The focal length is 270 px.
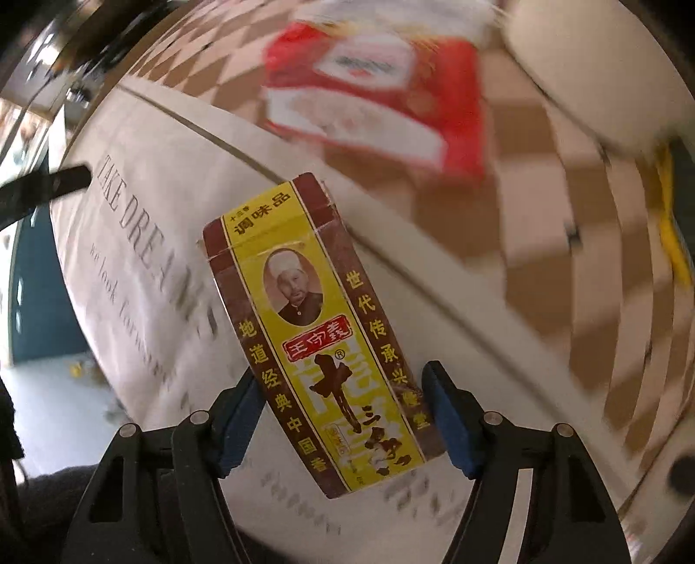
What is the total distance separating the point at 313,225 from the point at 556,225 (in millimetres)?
141

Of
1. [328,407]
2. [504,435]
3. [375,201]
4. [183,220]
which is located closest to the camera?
[504,435]

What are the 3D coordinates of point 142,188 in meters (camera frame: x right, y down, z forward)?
(-0.187, -0.094, 0.179)

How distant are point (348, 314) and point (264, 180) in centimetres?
10.2

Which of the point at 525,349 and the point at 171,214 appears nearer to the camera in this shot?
the point at 525,349

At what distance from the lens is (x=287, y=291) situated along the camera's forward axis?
114 millimetres

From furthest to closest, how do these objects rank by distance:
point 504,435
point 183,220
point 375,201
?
point 183,220 → point 375,201 → point 504,435

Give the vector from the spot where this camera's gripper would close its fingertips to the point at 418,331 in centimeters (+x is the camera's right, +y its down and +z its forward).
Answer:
(3.5, -1.6, 0.5)

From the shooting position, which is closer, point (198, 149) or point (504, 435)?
point (504, 435)

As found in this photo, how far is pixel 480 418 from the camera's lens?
76 millimetres

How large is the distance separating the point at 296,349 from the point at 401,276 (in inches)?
2.52

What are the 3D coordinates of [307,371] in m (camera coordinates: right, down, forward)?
(-0.017, 0.034, 0.112)

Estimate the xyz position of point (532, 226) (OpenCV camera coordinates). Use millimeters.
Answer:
(106, -38, 125)

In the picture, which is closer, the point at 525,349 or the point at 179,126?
the point at 525,349

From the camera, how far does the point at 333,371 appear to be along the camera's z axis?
4.40 inches

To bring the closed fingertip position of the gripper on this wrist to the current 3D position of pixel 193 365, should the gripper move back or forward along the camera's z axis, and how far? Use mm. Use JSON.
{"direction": "forward", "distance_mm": 24}

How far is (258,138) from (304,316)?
129mm

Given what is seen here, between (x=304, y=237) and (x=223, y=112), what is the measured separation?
0.15m

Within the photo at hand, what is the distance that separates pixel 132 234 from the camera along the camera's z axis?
18.0 cm

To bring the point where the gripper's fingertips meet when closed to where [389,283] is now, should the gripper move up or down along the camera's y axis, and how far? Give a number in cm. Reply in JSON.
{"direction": "up", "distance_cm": 4.1}

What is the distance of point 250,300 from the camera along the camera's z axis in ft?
0.37

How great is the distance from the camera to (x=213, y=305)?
153 millimetres

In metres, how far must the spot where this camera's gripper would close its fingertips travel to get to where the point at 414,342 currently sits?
0.04

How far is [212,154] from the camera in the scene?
163 millimetres

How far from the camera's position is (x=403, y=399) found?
0.11 meters

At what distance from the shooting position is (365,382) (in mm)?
111

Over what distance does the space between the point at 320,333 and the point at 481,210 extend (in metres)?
0.11
